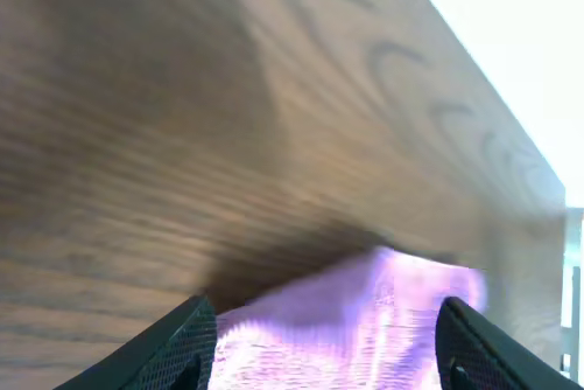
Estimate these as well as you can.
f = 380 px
Q: Along the gripper's forward direction, how far do the fingertips have left to the cloth near (325, 350)? [centimeters] Round it.
A: 9
Q: Gripper-to-cloth near (325, 350) alignment offset, please. [centimeters] Round it. Use signs: + is right and down.
A: 0, 12
